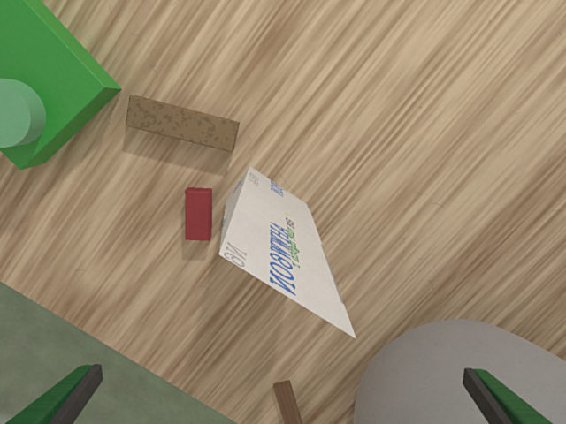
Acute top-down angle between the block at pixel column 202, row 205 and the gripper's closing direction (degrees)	87 degrees
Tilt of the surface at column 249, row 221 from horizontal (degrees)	90 degrees
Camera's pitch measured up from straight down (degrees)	16 degrees
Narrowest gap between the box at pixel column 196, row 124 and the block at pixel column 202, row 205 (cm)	3 centimeters
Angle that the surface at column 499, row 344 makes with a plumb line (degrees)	10 degrees
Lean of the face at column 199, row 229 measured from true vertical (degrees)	90 degrees
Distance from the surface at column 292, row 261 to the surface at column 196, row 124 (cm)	15 centimeters
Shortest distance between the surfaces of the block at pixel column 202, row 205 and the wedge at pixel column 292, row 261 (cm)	1 centimeter
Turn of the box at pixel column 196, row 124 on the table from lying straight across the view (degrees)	14 degrees
